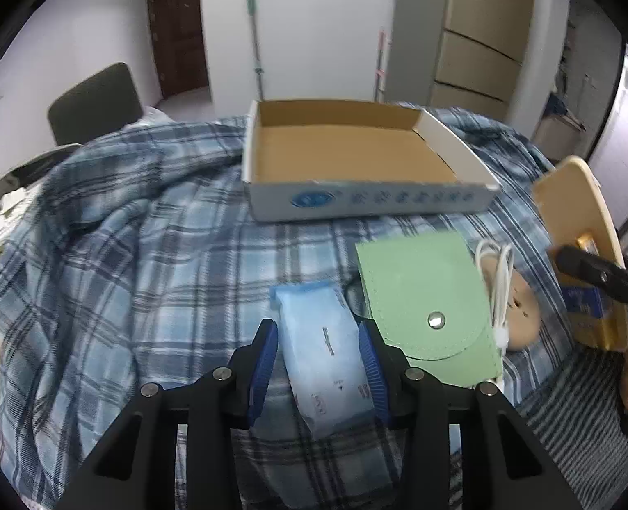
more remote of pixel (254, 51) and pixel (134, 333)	pixel (254, 51)
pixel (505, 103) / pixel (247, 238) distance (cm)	141
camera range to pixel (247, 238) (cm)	19
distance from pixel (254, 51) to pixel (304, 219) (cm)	122
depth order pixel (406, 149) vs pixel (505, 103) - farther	pixel (505, 103)
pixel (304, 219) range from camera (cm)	21
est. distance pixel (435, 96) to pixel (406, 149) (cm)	84
